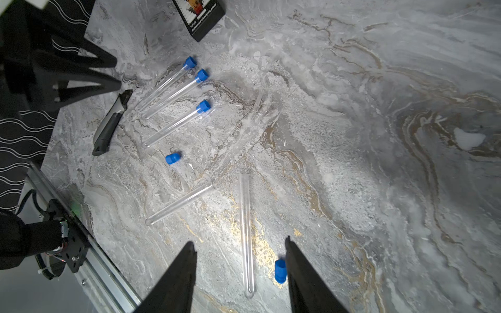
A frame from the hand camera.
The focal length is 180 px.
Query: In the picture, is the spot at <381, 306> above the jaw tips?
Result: No.
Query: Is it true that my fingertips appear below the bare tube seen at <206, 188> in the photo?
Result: Yes.
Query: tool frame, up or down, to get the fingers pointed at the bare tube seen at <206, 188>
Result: In the tool frame, the vertical direction toward the bare tube seen at <206, 188> is down.
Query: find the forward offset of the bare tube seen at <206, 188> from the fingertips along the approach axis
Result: Approx. 16.3 cm.
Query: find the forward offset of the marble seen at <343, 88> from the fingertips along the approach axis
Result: Approx. 16.5 cm.
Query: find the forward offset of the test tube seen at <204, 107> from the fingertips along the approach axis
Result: Approx. 22.3 cm.
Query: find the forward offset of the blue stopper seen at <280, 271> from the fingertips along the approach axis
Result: Approx. 6.6 cm.
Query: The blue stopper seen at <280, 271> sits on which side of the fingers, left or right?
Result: Hmm, right.
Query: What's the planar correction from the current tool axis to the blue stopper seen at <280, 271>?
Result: The gripper should go 4.4 cm to the right and 12.2 cm down.
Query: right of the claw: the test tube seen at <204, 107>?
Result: No.
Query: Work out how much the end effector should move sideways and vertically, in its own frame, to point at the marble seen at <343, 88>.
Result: To center the marble seen at <343, 88> on the tool axis, the gripper moves 12.2 cm to the right and 5.8 cm up.
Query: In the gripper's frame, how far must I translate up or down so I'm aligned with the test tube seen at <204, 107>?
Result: For the arm to point straight at the test tube seen at <204, 107>, its up/down shift in the gripper frame is 2.3 cm up.
